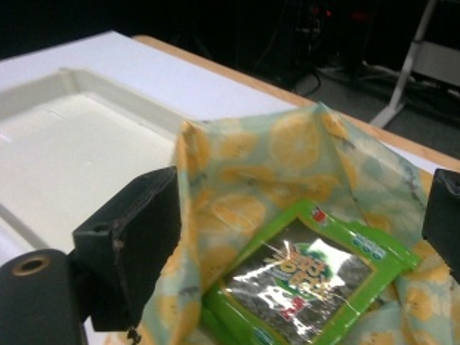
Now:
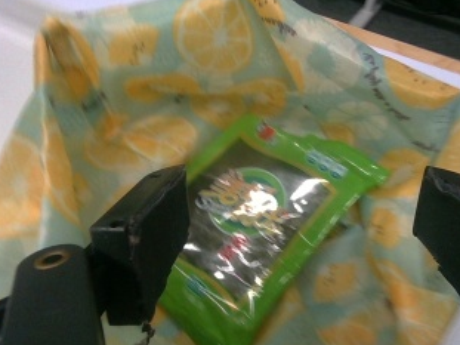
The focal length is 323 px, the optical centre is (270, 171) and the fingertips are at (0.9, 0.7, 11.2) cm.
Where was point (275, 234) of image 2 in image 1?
[327, 300]
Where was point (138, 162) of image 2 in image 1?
[222, 229]
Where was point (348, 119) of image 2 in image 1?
[387, 212]
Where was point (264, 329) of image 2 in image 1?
out of view
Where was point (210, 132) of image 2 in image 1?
[274, 210]
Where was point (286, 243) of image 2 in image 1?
[336, 309]
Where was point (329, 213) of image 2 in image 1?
[371, 288]
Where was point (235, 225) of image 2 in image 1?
[294, 290]
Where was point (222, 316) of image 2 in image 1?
out of view
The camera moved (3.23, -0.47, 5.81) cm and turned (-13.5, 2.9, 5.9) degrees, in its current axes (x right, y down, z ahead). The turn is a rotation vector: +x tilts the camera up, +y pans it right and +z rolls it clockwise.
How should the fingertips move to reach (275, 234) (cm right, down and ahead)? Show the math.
Match in image 1: (327, 300)
Lens distortion: small
Corrected for the turn = (327, 300) rotated by (13.5, -2.9, -5.9) degrees = (316, 212)
Disparity in x = 316 - 275 = 41 px
Pixels from centre = 316 - 270 = 46 px
Depth = (focal length * move right - pixels from centre * move ahead) / disparity = (323 * 3.23 - 46 * 5.81) / 41 = (1043.29 - 267.26) / 41 = 776.03 / 41 = 18.9 cm
Right of the camera = (x - centre x) * depth / focal length = (275 - 270) * 18.9 / 323 = 0.3 cm
Down from the camera = (y - centre y) * depth / focal length = (234 - 171) * 18.9 / 323 = 3.7 cm
From the fingertips = (right, down, depth) - fingertips = (0.3, 3.7, 18.9) - (0.9, 0.7, 11.2) = (-0.6, 3.0, 7.7) cm
If I closed now, would that point be between the fingertips? no
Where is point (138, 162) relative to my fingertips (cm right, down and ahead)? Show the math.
Match in image 1: (222, 229)
Lens distortion: small
Corrected for the turn = (222, 229) rotated by (13.5, -2.9, -5.9) degrees = (208, 158)
Disparity in x = 208 - 138 = 70 px
Pixels from centre = 208 - 270 = -62 px
Depth = (focal length * move right - pixels from centre * move ahead) / disparity = (323 * 3.23 - (-62) * 5.81) / 70 = (1043.29 - (-360.22)) / 70 = 1403.51 / 70 = 20.1 cm
Right of the camera = (x - centre x) * depth / focal length = (138 - 270) * 20.1 / 323 = -8.2 cm
Down from the camera = (y - centre y) * depth / focal length = (162 - 171) * 20.1 / 323 = -0.6 cm
From the fingertips = (right, down, depth) - fingertips = (-8.2, -0.6, 20.1) - (0.9, 0.7, 11.2) = (-9.1, -1.3, 8.9) cm
If I closed now, would that point be between the fingertips? no
